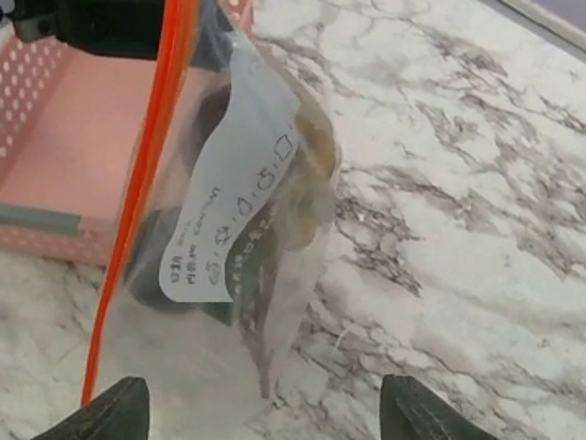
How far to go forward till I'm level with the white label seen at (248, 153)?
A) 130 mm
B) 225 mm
A)
